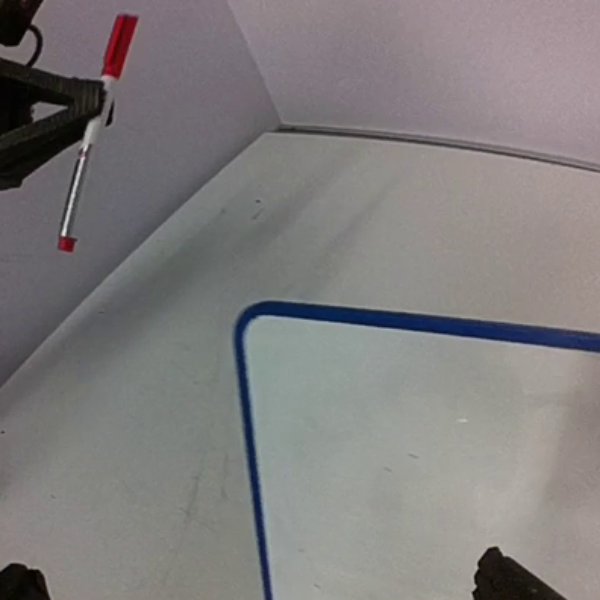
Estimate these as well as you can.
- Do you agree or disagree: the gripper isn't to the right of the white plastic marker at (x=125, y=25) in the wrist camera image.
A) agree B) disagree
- B) disagree
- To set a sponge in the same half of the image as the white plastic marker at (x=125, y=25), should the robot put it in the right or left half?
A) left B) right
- A) left
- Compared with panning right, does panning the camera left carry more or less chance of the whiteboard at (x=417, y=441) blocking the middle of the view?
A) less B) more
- A) less
